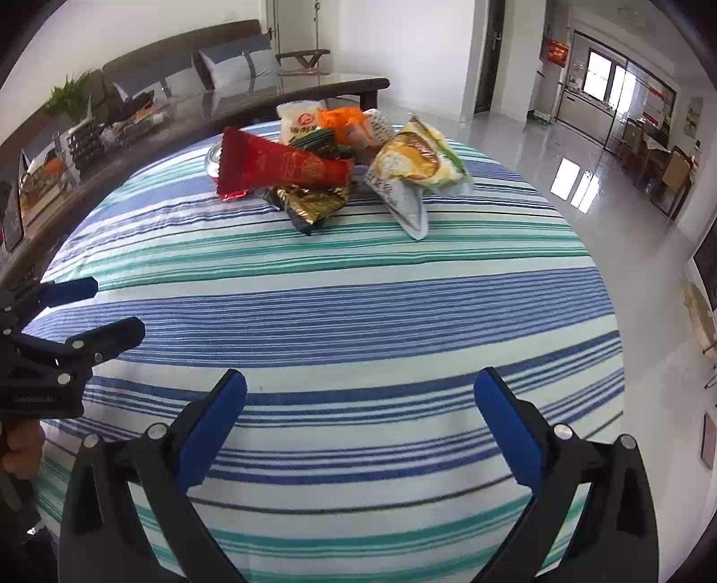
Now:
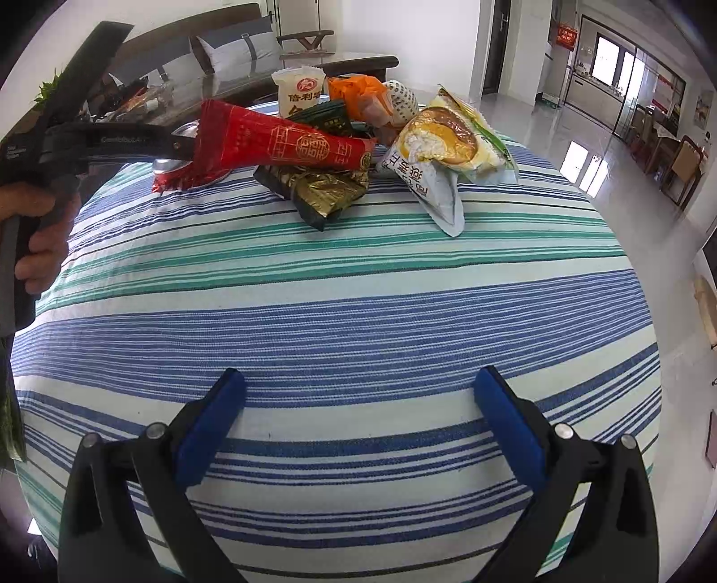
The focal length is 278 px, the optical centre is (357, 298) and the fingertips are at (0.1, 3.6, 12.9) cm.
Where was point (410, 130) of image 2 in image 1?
[385, 152]
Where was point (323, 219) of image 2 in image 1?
[310, 226]
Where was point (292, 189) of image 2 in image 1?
[285, 202]
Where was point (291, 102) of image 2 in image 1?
[292, 133]
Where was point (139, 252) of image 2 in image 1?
[153, 250]
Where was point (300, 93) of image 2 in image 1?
[300, 126]
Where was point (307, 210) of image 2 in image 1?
[297, 219]
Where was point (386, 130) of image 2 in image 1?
[367, 152]
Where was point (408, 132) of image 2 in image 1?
[382, 153]
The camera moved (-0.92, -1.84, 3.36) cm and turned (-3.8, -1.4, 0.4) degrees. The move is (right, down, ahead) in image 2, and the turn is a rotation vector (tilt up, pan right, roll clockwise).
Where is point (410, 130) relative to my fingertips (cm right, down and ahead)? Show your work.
Same point in image 1: (385, 152)
Lens distortion: too large to triangulate
Depth by eye ≈ 15.3 cm
Right of the camera ≈ 3.5 cm
Down from the camera ≈ -10.8 cm
From the fingertips = (right, down, depth) - fingertips = (3.5, -10.8, 15.3) - (0.1, 3.6, 12.9) = (3.4, -14.4, 2.4) cm
Is that point where the fingertips would close? no
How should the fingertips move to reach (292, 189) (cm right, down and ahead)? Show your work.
Same point in image 1: (285, 202)
Lens distortion: small
Corrected for the turn = (285, 202) rotated by (3.8, 1.4, -0.4) degrees = (290, 182)
Disparity in y = 182 - 189 = -7 px, too small to triangulate
Depth by eye ≈ 16.0 cm
Right of the camera ≈ -4.0 cm
Down from the camera ≈ -6.8 cm
From the fingertips = (right, down, depth) - fingertips = (-4.0, -6.8, 16.0) - (0.1, 3.6, 12.9) = (-4.1, -10.4, 3.1) cm
Is that point where the fingertips would close? no
